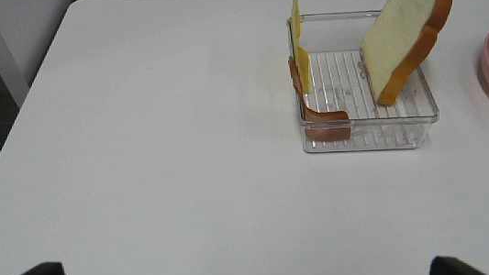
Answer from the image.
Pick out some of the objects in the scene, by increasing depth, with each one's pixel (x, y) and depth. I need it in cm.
- brown food piece: [343, 133]; 46.5 cm
- clear wire basket: [338, 76]; 55.8 cm

